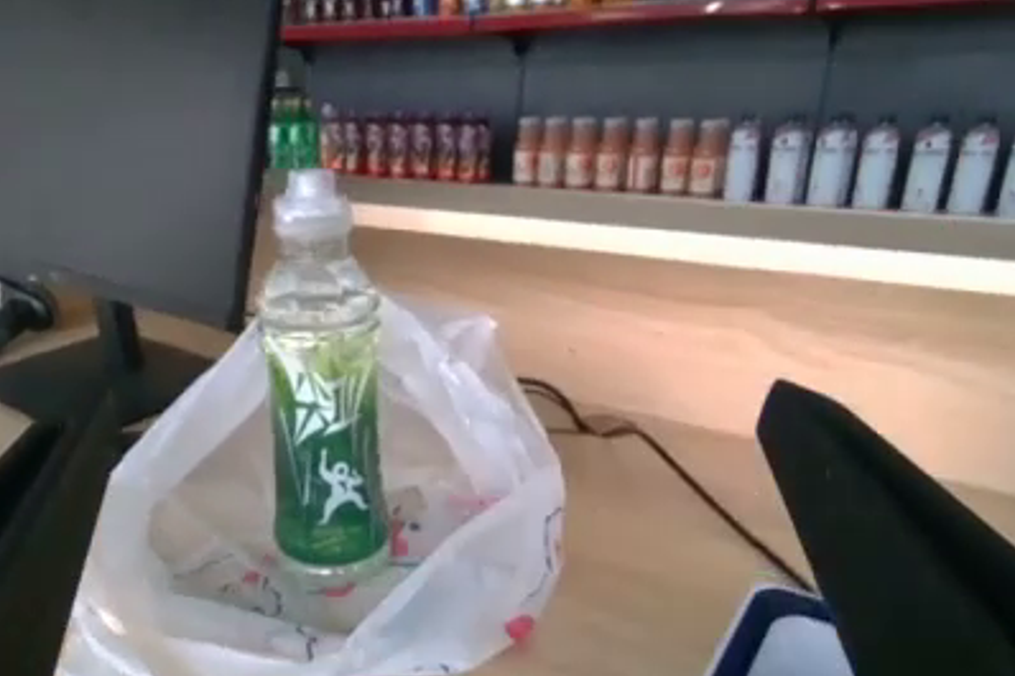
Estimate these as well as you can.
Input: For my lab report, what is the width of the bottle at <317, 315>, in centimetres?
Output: approx. 5.5 centimetres
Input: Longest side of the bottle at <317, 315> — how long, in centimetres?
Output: approx. 22.7 centimetres
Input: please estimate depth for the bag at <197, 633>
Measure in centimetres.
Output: approx. 41.3 centimetres
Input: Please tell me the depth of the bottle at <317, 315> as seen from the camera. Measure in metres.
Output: approx. 0.419 metres
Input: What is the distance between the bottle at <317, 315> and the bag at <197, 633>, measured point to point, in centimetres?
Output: approx. 16.8 centimetres
